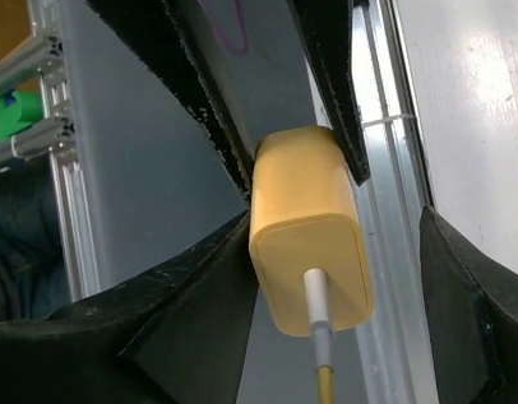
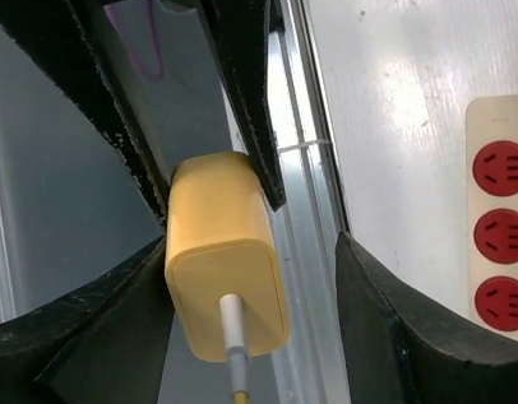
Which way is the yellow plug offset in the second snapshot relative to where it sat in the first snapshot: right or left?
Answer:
left
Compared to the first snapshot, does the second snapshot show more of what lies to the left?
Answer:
no
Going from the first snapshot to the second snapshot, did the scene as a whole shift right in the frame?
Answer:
no
